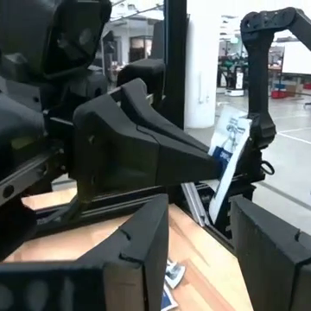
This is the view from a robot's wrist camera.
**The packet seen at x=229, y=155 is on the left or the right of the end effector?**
Right.

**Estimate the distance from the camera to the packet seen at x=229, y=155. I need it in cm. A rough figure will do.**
15 cm.

